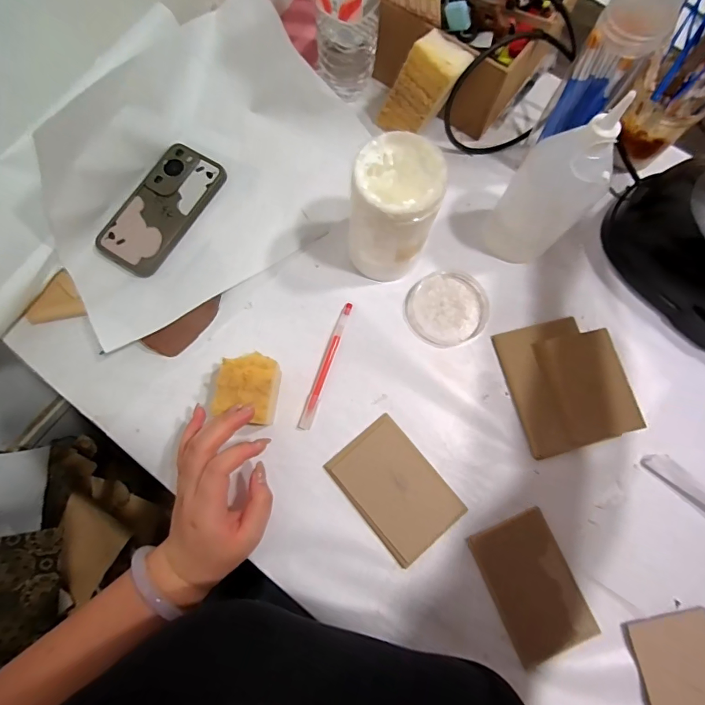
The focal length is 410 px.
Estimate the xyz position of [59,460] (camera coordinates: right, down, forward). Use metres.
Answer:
(-0.495, 0.182, 0.680)

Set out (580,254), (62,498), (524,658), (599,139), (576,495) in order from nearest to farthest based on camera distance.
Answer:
1. (599,139)
2. (524,658)
3. (576,495)
4. (580,254)
5. (62,498)

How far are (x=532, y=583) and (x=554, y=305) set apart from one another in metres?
0.290

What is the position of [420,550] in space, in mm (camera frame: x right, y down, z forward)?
(66, 192, 400)

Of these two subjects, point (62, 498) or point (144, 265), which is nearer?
point (144, 265)

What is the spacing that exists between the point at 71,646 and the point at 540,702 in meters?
0.407

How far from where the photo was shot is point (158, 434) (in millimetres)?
420

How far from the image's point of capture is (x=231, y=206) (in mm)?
475

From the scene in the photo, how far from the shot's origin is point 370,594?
0.393 meters

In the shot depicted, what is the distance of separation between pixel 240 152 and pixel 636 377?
0.523 meters

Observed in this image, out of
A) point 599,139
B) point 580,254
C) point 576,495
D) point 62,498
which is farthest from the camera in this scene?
point 62,498

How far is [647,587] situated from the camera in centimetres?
40.2

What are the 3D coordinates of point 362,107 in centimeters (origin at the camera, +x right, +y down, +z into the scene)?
(1.3, -32.2, 52.7)

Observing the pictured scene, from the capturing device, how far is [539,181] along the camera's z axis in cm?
37.9

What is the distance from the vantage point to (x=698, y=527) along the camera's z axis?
412 millimetres

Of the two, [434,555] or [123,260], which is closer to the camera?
[434,555]

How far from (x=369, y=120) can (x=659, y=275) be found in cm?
38.3

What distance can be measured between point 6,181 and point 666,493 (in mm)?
714

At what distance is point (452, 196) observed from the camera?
48.5 cm

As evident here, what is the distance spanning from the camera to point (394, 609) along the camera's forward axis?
1.274 feet

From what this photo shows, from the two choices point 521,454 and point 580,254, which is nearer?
point 521,454

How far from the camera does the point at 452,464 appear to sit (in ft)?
1.380

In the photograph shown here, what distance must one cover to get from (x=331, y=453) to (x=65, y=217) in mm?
367
